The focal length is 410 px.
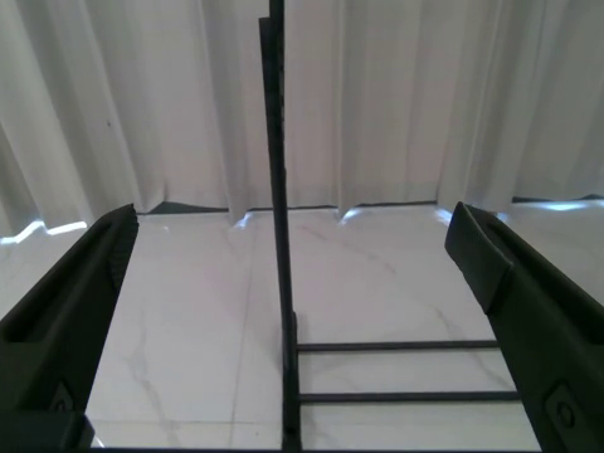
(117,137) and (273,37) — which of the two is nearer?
(273,37)

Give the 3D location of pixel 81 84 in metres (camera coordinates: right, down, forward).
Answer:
(-0.753, -0.484, 1.319)

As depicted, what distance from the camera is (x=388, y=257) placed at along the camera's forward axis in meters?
1.341

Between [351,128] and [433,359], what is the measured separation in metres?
0.808

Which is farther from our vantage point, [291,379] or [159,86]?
[159,86]

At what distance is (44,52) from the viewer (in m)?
1.211

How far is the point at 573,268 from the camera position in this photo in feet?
4.205

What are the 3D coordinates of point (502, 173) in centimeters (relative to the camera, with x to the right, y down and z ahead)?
(69.8, -18.7, 150.1)

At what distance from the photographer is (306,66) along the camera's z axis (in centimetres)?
133.4

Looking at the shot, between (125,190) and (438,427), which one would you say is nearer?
(438,427)

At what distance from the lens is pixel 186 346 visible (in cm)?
101.3

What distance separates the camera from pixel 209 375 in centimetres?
93.4

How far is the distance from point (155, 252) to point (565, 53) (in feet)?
4.778

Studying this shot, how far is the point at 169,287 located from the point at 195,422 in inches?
18.67

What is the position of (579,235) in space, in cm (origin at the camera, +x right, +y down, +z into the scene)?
(91.5, 3.2, 144.0)

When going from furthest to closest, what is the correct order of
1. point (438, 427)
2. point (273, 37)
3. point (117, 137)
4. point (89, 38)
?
1. point (117, 137)
2. point (89, 38)
3. point (438, 427)
4. point (273, 37)

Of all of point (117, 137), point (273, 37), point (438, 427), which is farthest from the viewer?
point (117, 137)

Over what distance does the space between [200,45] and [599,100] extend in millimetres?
1300

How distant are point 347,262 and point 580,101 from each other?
0.926 meters

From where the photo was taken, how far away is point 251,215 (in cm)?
157.0

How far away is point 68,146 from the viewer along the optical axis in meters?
1.330

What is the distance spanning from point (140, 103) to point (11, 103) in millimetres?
415

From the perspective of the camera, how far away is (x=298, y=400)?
2.802ft
